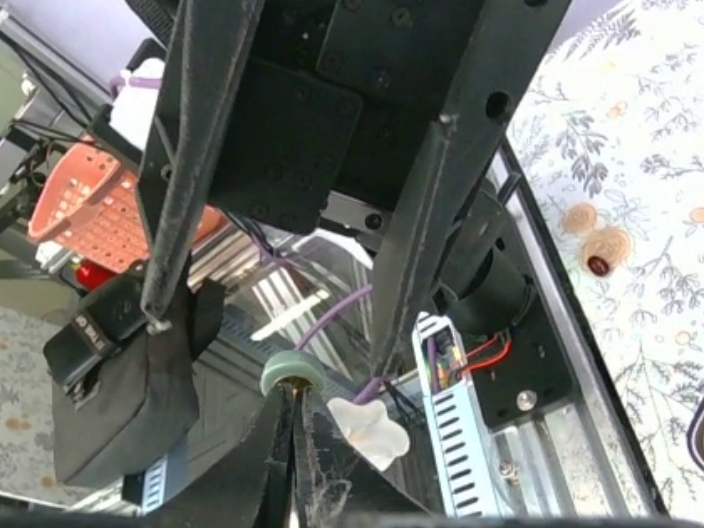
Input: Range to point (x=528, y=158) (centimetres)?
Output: Approximately 60.7 centimetres.
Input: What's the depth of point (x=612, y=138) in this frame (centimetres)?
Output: Its depth is about 55.6 centimetres.
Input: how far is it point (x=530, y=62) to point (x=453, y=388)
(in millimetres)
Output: Best guess: 371 millimetres.
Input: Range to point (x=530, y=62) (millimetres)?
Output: Looks like 182 millimetres.
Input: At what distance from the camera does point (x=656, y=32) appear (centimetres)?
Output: About 59.0 centimetres.
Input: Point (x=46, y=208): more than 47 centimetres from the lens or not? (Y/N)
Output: Y
